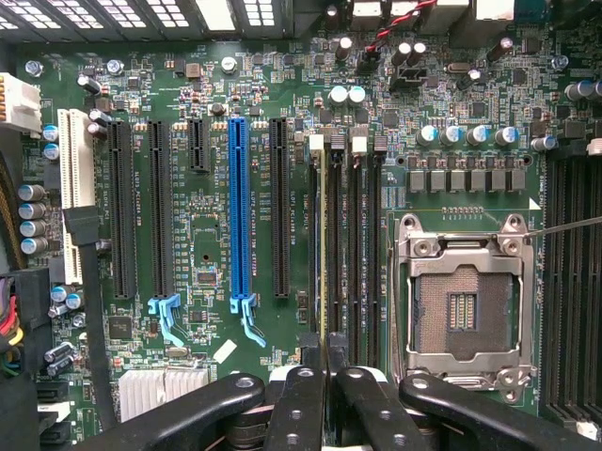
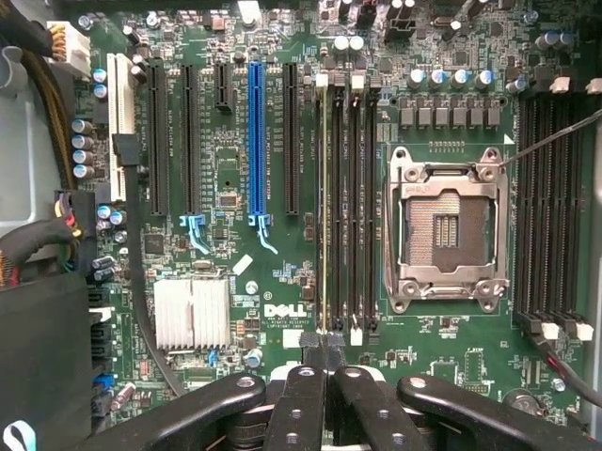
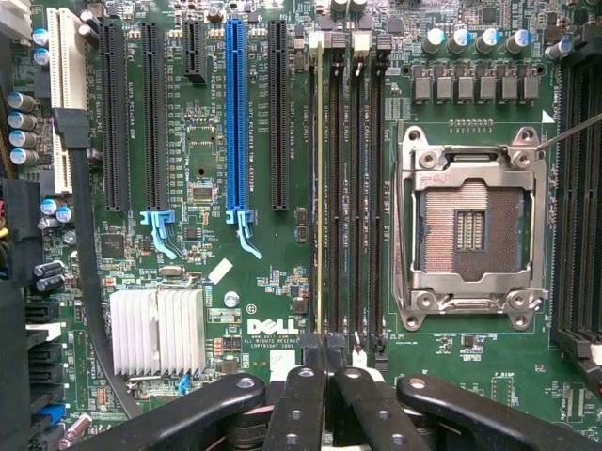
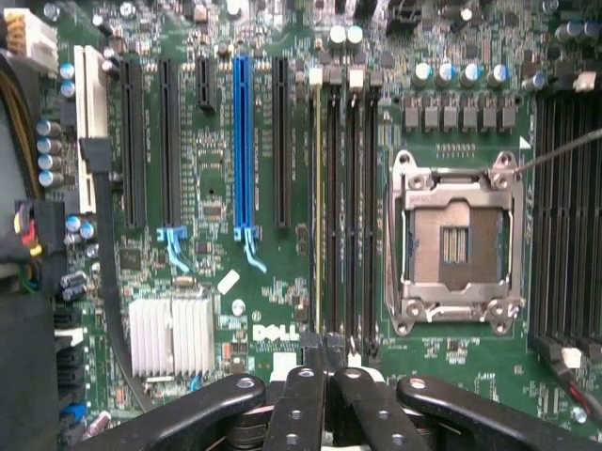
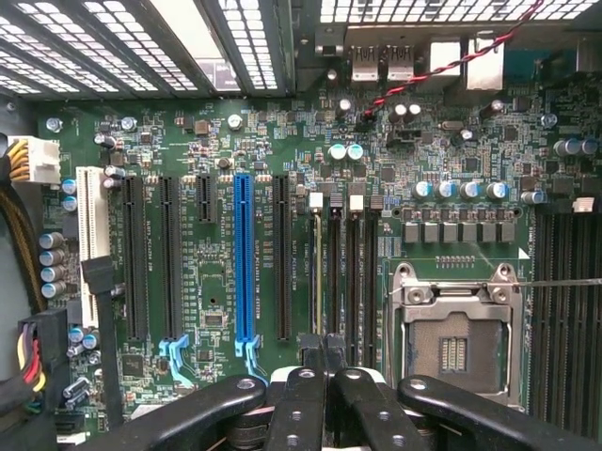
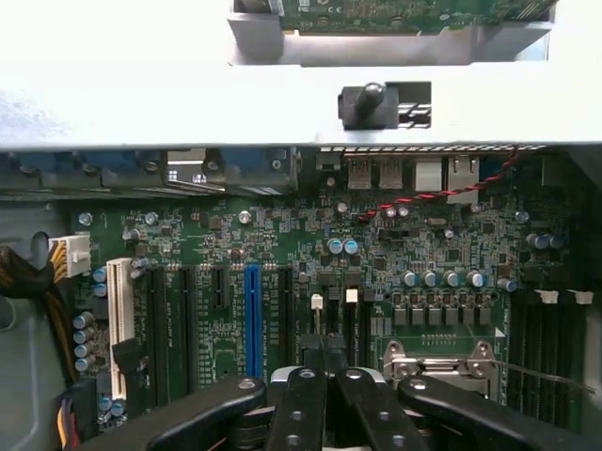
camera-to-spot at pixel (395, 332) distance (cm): 23.5
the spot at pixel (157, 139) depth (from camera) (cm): 8.0
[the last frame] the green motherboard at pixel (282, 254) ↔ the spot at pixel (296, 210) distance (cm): 2.8
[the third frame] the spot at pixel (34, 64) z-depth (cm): 18.7
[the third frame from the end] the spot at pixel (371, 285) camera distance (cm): 20.9
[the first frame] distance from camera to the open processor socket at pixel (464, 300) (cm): 19.6
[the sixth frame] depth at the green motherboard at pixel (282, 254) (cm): 23.3
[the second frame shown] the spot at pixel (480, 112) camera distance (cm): 22.2
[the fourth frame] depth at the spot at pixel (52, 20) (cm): 20.4
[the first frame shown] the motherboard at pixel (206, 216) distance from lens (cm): 19.6
